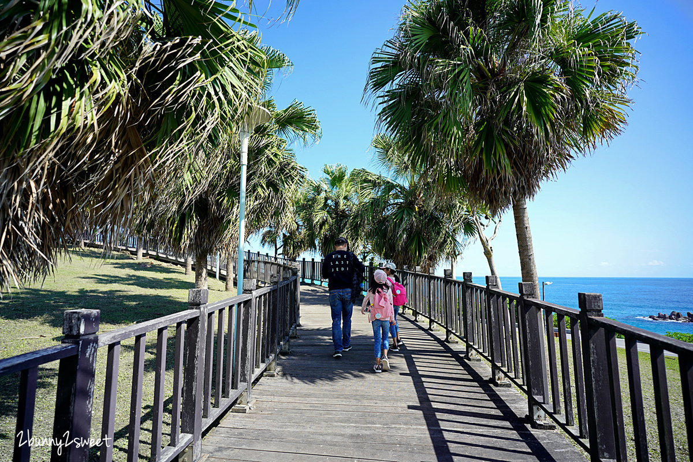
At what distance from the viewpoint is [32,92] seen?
2.05 metres

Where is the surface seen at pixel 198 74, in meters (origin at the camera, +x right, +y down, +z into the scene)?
(-1.18, -1.24, 2.91)

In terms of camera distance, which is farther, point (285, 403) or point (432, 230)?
point (432, 230)

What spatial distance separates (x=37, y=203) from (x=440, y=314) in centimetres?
632

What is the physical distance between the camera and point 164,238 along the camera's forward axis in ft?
28.6

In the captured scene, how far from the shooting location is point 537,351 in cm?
334

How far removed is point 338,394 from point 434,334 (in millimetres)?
3743

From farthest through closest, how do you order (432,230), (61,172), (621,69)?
(432,230), (621,69), (61,172)

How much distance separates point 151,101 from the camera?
2957 mm

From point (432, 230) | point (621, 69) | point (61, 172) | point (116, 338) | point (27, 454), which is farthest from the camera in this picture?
point (432, 230)

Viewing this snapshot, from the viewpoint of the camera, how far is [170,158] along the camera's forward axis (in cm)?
284

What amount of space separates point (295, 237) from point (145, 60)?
2185cm

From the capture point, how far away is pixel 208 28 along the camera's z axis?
3.12m

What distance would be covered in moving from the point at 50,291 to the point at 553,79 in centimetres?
1351

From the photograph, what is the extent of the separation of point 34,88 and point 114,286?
1240cm

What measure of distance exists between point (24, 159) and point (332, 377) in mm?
4025

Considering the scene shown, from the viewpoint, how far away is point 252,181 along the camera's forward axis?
852cm

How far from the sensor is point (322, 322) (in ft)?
30.4

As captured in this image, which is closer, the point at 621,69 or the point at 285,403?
the point at 285,403

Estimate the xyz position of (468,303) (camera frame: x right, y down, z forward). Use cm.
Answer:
(180, 107, 542)

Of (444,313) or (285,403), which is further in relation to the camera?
(444,313)

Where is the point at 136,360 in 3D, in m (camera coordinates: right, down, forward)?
(-1.22, 0.75, 2.13)

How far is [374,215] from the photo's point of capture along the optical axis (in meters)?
12.2
